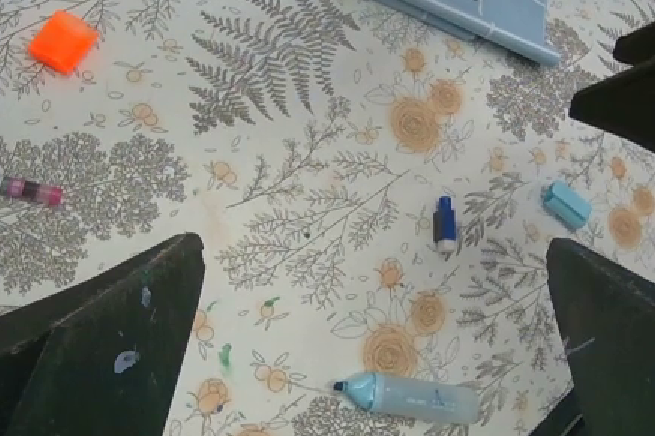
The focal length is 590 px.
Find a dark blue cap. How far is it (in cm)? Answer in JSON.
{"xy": [445, 223], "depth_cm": 42.4}
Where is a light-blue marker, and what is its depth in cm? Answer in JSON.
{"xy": [409, 397], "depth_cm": 37.4}
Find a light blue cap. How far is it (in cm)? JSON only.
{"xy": [565, 206], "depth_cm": 47.6}
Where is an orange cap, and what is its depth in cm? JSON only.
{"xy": [63, 41], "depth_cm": 34.2}
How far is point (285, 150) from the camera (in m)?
0.398
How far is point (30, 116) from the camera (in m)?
0.334
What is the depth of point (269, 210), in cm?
38.0
